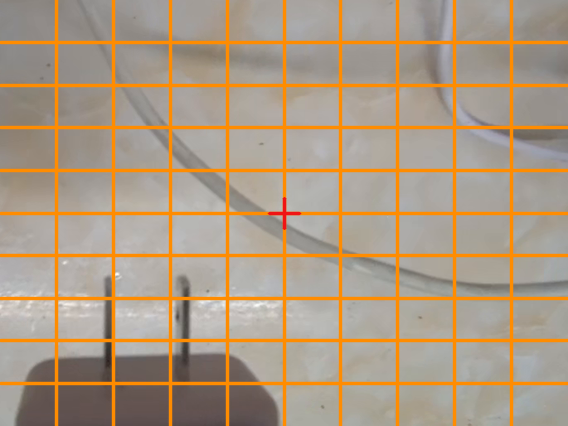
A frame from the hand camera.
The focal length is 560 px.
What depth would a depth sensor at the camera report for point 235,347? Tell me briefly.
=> Point 235,347 has a depth from the camera of 21.1 cm.
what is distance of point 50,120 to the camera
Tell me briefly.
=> Measured from the camera, point 50,120 is 15.6 cm away.
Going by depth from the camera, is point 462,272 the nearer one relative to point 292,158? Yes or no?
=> no
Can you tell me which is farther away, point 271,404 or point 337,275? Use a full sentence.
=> Out of point 271,404 and point 337,275, the one further from the camera is point 337,275.
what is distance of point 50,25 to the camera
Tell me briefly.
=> In camera coordinates, point 50,25 has a depth of 14.7 cm.
